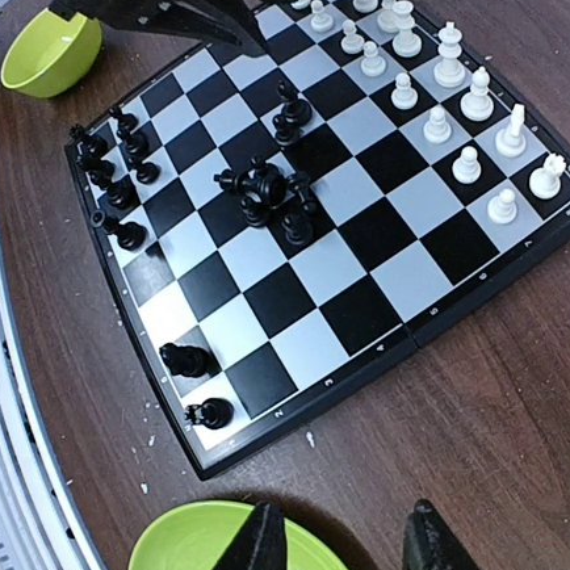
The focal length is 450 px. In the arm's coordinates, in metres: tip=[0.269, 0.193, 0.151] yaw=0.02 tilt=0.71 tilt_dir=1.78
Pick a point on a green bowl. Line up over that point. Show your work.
Green bowl: at (45, 75)
Spot straight below the gripper: (386, 456)
Offset right in the picture ≈ -0.265 m
Offset up in the picture ≈ 0.283 m
Picture right, in the arm's axes = (cos(yaw), sin(yaw)) = (cos(0.02), sin(0.02)) = (1.000, 0.020)
Picture up, in the arm's axes = (-sin(yaw), cos(yaw)) = (-0.020, 1.000)
Move = offset right · picture right + offset up · picture up = -0.265 · (1.000, 0.020) + 0.283 · (-0.020, 1.000) = (-0.271, 0.278) m
New position = tip + move = (0.269, 0.193) + (-0.271, 0.278) = (-0.002, 0.471) m
Distance to move = √((-0.271)² + 0.278²) = 0.388 m
Lined up before the move (within 0.02 m)? 0.388 ≥ 0.02, so no
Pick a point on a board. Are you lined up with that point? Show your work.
Board: at (298, 325)
Spot straight below the gripper: (386, 456)
Offset right in the picture ≈ -0.043 m
Offset up in the picture ≈ 0.071 m
Picture right, in the arm's axes = (cos(yaw), sin(yaw)) = (cos(0.02), sin(0.02)) = (1.000, 0.020)
Picture up, in the arm's axes = (-sin(yaw), cos(yaw)) = (-0.020, 1.000)
Move = offset right · picture right + offset up · picture up = -0.043 · (1.000, 0.020) + 0.071 · (-0.020, 1.000) = (-0.044, 0.070) m
New position = tip + move = (0.269, 0.193) + (-0.044, 0.070) = (0.225, 0.263) m
Distance to move = √((-0.044)² + 0.070²) = 0.083 m
Lined up (within 0.02 m)? 0.083 ≥ 0.02, so no
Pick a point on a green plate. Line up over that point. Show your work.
Green plate: at (179, 548)
Spot straight below the gripper: (386, 456)
Offset right in the picture ≈ -0.122 m
Offset up in the picture ≈ -0.063 m
Picture right, in the arm's axes = (cos(yaw), sin(yaw)) = (cos(0.02), sin(0.02)) = (1.000, 0.020)
Picture up, in the arm's axes = (-sin(yaw), cos(yaw)) = (-0.020, 1.000)
Move = offset right · picture right + offset up · picture up = -0.122 · (1.000, 0.020) + (-0.063) · (-0.020, 1.000) = (-0.121, -0.065) m
New position = tip + move = (0.269, 0.193) + (-0.121, -0.065) = (0.148, 0.128) m
Distance to move = √((-0.121)² + (-0.065)²) = 0.137 m
Lined up before the move (within 0.02 m)? 0.137 ≥ 0.02, so no
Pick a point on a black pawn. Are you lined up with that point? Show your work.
Black pawn: at (185, 360)
Spot straight below the gripper: (386, 456)
Offset right in the picture ≈ -0.102 m
Offset up in the picture ≈ 0.051 m
Picture right, in the arm's axes = (cos(yaw), sin(yaw)) = (cos(0.02), sin(0.02)) = (1.000, 0.020)
Picture up, in the arm's axes = (-sin(yaw), cos(yaw)) = (-0.020, 1.000)
Move = offset right · picture right + offset up · picture up = -0.102 · (1.000, 0.020) + 0.051 · (-0.020, 1.000) = (-0.103, 0.049) m
New position = tip + move = (0.269, 0.193) + (-0.103, 0.049) = (0.166, 0.242) m
Distance to move = √((-0.103)² + 0.049²) = 0.114 m
Lined up (within 0.02 m)? 0.114 ≥ 0.02, so no
